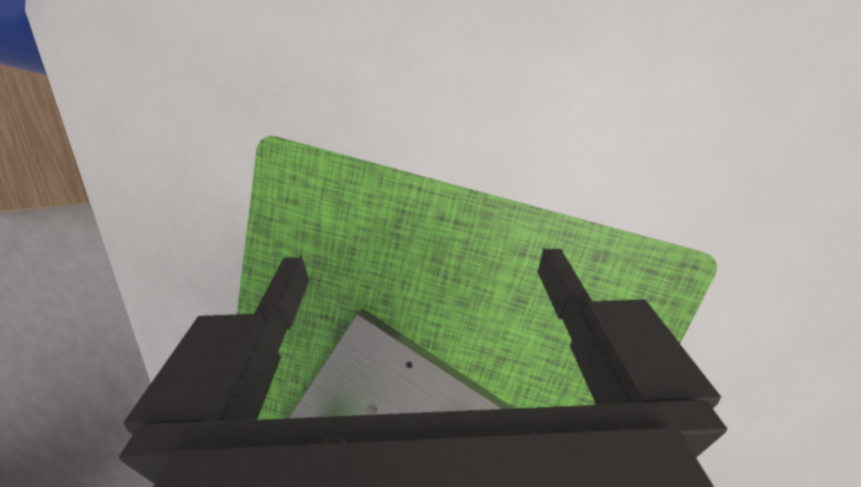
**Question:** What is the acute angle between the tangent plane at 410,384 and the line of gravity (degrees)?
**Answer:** 90 degrees.

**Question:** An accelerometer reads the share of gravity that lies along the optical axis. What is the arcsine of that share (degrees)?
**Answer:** 76 degrees.

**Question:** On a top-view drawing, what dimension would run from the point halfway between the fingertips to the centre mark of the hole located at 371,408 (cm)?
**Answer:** 14 cm.

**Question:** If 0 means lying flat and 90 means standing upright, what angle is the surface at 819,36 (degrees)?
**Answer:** 0 degrees.

